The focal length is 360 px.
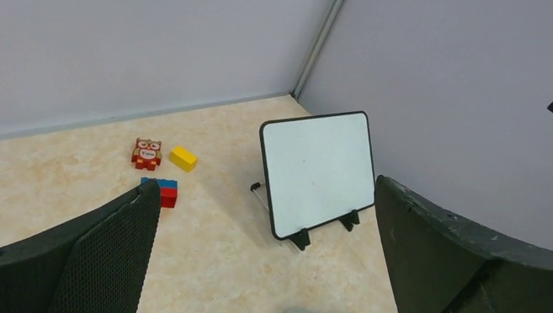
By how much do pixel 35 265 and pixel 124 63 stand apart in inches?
28.18

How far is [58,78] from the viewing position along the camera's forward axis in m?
0.639

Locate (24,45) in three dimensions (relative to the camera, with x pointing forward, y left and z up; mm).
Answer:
(566, 409, 181)

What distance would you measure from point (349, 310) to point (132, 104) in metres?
0.597

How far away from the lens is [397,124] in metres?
0.938

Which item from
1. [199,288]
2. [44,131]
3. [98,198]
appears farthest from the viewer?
[44,131]

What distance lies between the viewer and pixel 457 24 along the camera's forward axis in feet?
2.572

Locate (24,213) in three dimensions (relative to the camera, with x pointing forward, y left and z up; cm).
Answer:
(54.6, 38.5, -8.7)

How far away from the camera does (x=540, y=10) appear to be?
0.676 meters

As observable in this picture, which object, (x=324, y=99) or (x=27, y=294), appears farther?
(x=324, y=99)

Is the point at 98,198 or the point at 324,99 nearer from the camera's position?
the point at 98,198

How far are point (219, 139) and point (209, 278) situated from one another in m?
0.344

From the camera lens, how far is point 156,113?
82.8cm

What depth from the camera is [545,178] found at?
739 mm

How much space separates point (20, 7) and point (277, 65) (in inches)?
24.55

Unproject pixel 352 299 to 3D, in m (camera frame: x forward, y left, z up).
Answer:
(0.647, -0.131, -0.248)

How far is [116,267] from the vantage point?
0.104 metres

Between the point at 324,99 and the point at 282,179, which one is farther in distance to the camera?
the point at 324,99

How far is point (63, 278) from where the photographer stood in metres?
0.078

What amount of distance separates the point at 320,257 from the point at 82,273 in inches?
25.13

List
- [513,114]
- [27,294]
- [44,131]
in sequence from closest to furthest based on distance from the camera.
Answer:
[27,294] → [44,131] → [513,114]

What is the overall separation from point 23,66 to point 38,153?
0.152m

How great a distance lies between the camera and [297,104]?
3.536 ft
